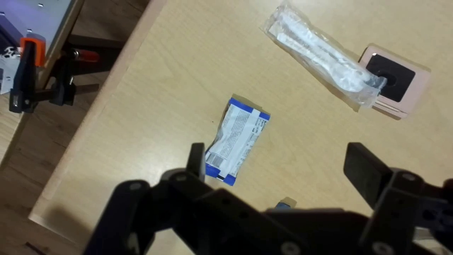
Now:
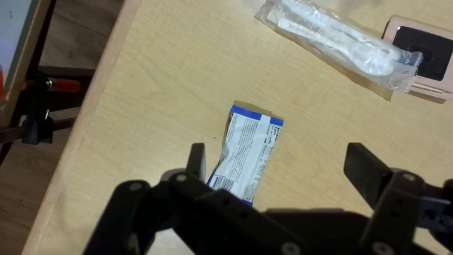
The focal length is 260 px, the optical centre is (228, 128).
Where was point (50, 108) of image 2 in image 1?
[74, 75]
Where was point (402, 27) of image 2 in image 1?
[376, 54]
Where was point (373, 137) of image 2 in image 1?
[339, 139]
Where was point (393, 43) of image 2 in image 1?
[366, 67]
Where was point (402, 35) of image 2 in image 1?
[374, 62]
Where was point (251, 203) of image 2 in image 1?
[235, 178]
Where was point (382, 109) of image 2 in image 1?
[349, 118]
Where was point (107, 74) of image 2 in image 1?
[131, 57]
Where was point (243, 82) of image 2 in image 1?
[242, 80]
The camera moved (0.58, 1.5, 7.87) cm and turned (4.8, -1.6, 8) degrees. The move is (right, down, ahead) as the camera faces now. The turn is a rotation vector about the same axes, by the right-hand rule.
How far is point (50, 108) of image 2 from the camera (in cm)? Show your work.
Same point in image 1: (74, 75)
Lens distortion: small
Without the rotation = (74, 75) rotated by (-4.8, 1.6, -8) degrees = (81, 119)
Shift in x = 81 - 50 = 31 px
Pixels from centre = 81 - 228 = -147 px
Depth = (focal length * move right - pixels from centre * move ahead) / shift = (260 * 0.58 - (-147) * 7.87) / 31 = (150.8 - (-1156.89)) / 31 = 1307.69 / 31 = 42.2 cm
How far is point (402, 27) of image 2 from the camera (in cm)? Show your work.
Same point in image 1: (376, 54)
Lens distortion: small
Without the rotation = (376, 54) rotated by (-4.8, 1.6, -8) degrees = (372, 56)
Shift in x = 372 - 402 = -30 px
Pixels from centre = 372 - 228 = 144 px
Depth = (focal length * move right - pixels from centre * move ahead) / shift = (260 * 0.58 - 144 * 7.87) / (-30) = (150.8 - 1133.28) / (-30) = -982.48 / (-30) = 32.7 cm
